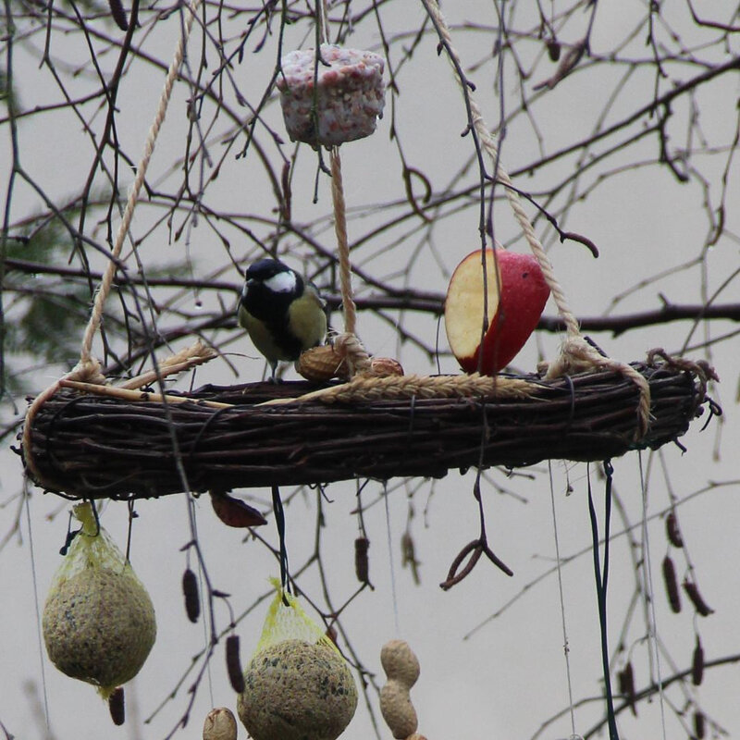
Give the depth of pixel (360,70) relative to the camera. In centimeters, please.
103.4 centimeters

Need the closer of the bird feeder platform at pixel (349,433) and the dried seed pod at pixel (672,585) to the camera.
the bird feeder platform

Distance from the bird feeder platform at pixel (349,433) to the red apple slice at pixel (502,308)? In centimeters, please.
10.3 centimeters

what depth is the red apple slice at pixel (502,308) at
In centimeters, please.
95.0 centimeters

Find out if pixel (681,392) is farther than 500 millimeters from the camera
yes

